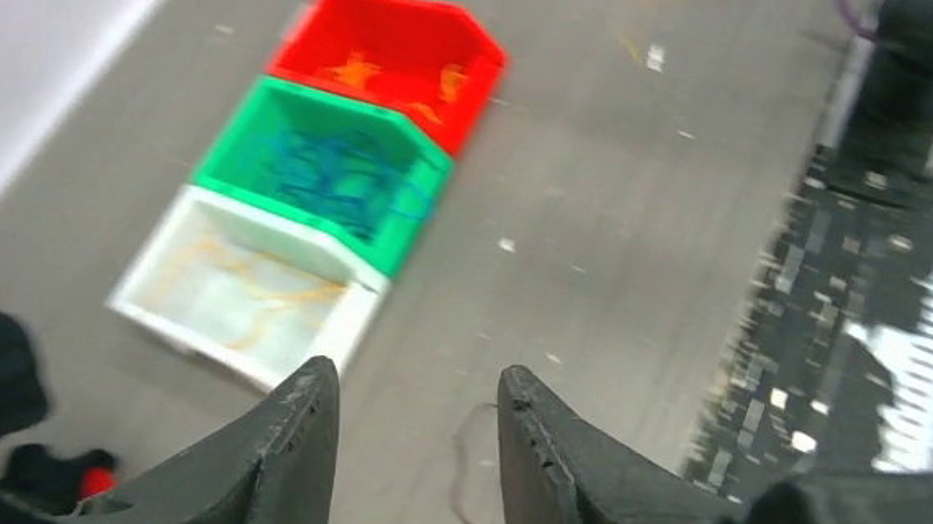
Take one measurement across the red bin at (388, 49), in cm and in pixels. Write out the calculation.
Physical size ≈ 18.5 cm
Edges: (307, 14), (489, 97)
Apparent size = √((489 - 307)² + (97 - 14)²) = 200 px
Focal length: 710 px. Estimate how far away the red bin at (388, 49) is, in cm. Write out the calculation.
Depth = focal length · physical size / apparent size = 710 · 18.5 / 200 = 65.7 cm
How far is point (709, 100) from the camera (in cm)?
62.1
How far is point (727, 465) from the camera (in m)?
0.491
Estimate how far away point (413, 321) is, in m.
0.583
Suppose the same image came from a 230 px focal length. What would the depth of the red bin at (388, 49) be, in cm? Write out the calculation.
Depth = focal length · physical size / apparent size = 230 · 18.5 / 200 = 21.3 cm
